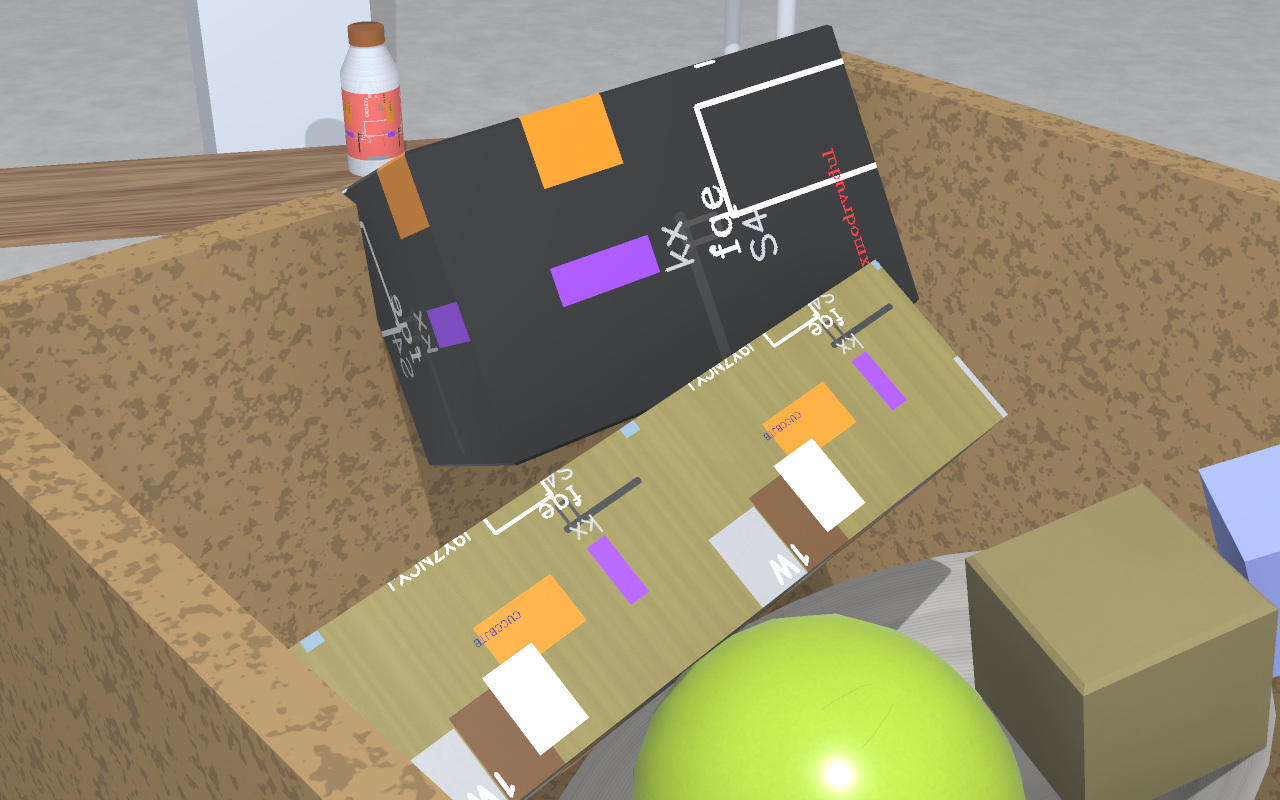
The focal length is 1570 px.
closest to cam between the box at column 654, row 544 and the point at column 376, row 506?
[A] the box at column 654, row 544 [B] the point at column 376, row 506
A
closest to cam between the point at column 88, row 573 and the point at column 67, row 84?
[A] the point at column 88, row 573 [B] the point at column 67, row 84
A
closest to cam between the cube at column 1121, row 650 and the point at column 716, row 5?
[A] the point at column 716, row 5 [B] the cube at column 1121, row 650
B
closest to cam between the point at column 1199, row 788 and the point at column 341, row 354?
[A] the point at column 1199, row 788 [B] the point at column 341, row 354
A
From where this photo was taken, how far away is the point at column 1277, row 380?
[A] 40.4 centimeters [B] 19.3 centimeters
A
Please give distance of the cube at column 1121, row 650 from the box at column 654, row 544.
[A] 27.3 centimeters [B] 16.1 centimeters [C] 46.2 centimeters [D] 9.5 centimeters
D
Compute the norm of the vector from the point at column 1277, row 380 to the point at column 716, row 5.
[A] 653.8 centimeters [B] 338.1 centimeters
B
